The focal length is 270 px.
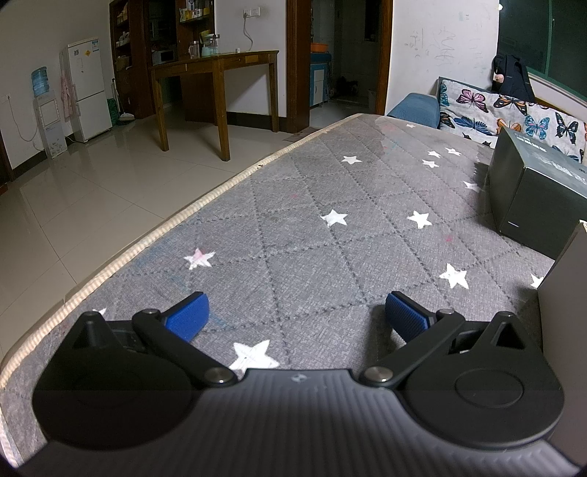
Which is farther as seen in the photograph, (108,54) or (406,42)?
(108,54)

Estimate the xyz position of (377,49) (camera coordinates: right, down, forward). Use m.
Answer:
(1.091, -2.513, 3.092)

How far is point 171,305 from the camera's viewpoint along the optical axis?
15.1cm

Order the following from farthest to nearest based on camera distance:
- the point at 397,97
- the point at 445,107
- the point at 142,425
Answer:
the point at 397,97, the point at 445,107, the point at 142,425

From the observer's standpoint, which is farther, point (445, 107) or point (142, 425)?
point (445, 107)

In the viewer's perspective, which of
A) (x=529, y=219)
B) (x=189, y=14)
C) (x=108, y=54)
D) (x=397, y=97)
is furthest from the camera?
(x=108, y=54)

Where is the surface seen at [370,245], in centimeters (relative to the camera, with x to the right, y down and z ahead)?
(5.2, 1.2, 19.6)

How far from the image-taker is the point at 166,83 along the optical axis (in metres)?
3.092

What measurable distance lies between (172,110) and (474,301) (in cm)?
405.7

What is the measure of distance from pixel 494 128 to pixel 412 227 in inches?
63.27

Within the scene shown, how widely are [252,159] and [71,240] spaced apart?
4.364ft

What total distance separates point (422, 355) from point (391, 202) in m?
0.192

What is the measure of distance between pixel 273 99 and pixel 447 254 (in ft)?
7.624

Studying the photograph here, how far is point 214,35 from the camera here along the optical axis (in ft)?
6.103

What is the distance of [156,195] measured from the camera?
1499mm

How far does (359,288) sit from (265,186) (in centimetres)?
14.6

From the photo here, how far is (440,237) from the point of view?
0.202 meters

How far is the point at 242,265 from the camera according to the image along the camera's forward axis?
180mm

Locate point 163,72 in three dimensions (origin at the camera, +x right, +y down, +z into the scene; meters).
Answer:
(-1.012, -1.165, 1.600)

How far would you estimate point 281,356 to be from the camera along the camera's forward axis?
0.421 feet

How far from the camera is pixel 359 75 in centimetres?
339.5

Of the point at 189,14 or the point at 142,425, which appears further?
the point at 189,14

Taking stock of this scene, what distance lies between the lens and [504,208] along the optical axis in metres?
0.198
